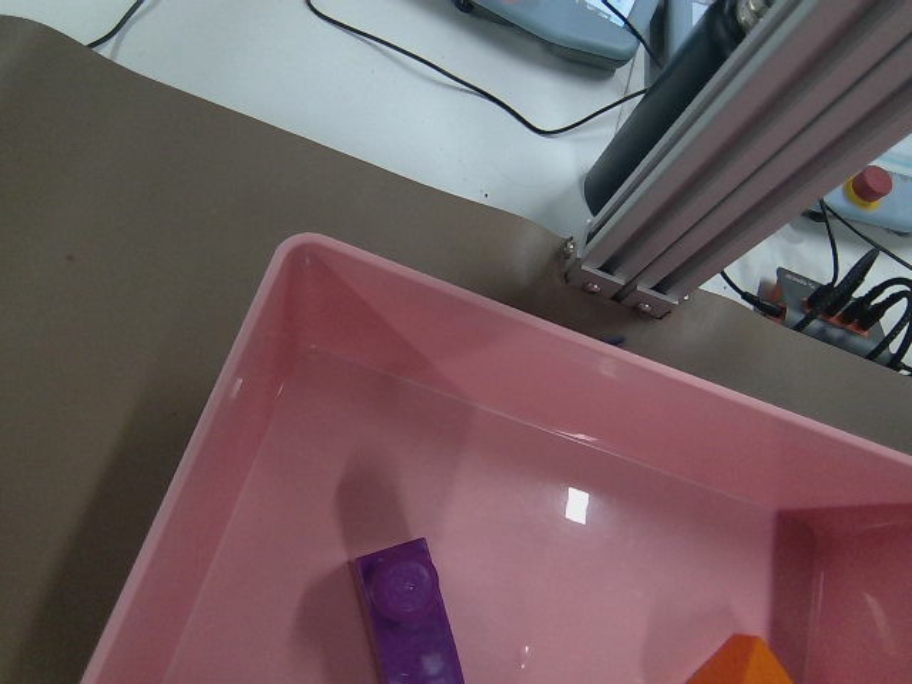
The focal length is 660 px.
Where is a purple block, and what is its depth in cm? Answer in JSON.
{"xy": [396, 580], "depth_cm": 26.5}
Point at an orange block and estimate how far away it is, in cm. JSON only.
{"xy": [745, 661], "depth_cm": 30.9}
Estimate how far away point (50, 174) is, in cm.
34.3
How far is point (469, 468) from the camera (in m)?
0.339
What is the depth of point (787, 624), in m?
0.349
